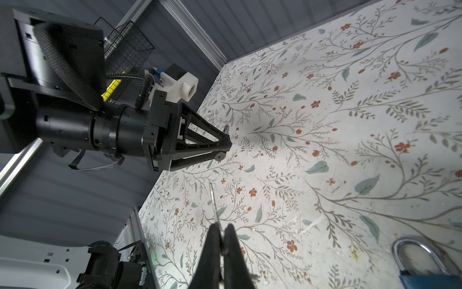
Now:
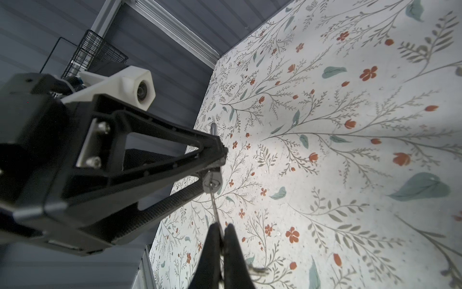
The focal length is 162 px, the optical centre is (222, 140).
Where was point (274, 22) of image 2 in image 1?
[273, 49]
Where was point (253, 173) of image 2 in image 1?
[236, 155]
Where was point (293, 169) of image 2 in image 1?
[262, 154]
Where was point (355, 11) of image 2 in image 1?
[320, 62]
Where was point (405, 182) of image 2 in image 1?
[313, 165]
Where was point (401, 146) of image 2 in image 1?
[317, 147]
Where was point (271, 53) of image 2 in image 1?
[266, 72]
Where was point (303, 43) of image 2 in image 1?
[287, 73]
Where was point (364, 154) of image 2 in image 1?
[300, 149]
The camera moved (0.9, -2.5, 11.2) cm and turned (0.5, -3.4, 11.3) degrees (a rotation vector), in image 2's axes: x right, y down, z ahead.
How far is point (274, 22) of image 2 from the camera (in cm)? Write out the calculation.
In image 1: (273, 49)
Lens distortion: small, but non-square pixels can throw off triangulation
Depth by eye: about 40.0 cm
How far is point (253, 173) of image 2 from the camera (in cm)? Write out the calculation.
In image 1: (236, 155)
Lens distortion: small
Corrected for the turn = (236, 155) rotated by (-0.5, 3.4, -11.3) degrees = (249, 153)
Parallax in y = 153 - 173 = -20 px
Pixels from centre = 153 - 140 = 13 px
Depth = (focal length * move down - pixels from centre * move ahead) / parallax = (162 * (-2.5) - 13 * 11.2) / (-20) = (-405 - 145.6) / (-20) = -550.6 / (-20) = 27.5 cm
